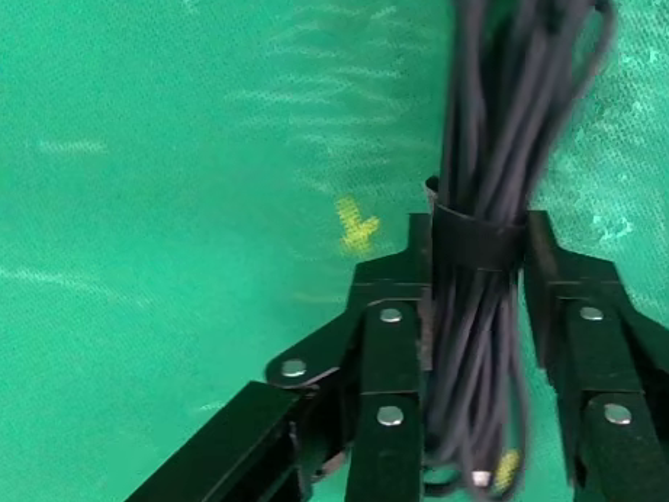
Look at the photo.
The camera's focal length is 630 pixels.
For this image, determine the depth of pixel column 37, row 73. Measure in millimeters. 193 mm
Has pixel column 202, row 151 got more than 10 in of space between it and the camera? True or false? false
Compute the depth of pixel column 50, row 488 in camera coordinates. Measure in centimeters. 23.2 cm
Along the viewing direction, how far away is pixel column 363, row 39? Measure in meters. 0.172 m
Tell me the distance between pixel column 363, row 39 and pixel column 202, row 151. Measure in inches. 2.2 in
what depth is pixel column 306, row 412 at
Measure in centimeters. 10.4 cm
